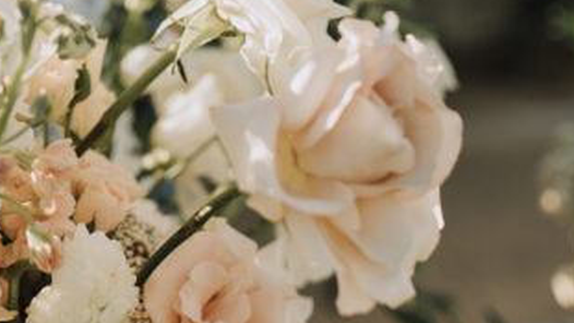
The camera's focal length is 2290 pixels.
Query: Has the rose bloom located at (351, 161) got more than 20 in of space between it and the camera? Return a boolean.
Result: True
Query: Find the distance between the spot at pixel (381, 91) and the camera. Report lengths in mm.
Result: 1034 mm.
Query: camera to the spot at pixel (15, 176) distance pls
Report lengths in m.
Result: 1.059 m.
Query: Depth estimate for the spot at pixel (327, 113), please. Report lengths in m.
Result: 1.018 m.
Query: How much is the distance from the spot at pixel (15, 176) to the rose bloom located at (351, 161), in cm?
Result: 15.7 cm.
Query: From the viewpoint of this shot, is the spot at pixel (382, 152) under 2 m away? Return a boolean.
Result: True
